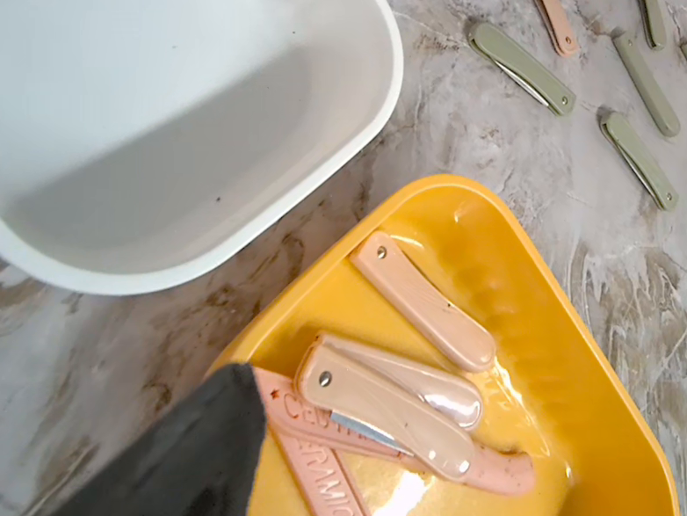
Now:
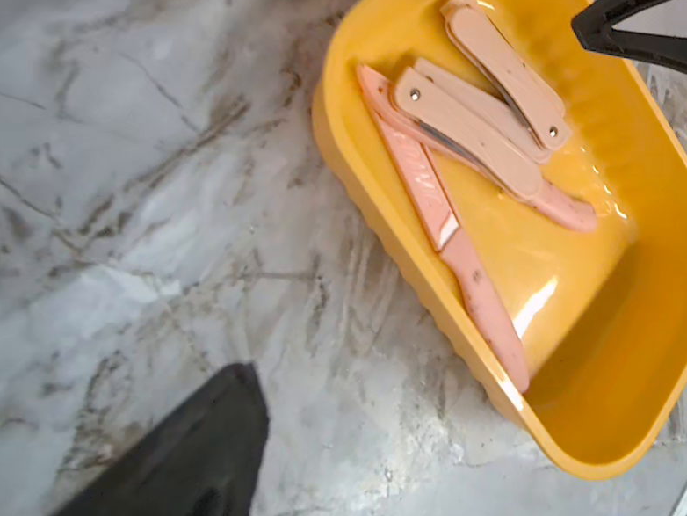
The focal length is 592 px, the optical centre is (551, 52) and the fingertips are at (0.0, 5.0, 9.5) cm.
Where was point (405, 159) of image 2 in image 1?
[308, 468]
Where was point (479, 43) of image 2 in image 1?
[397, 283]
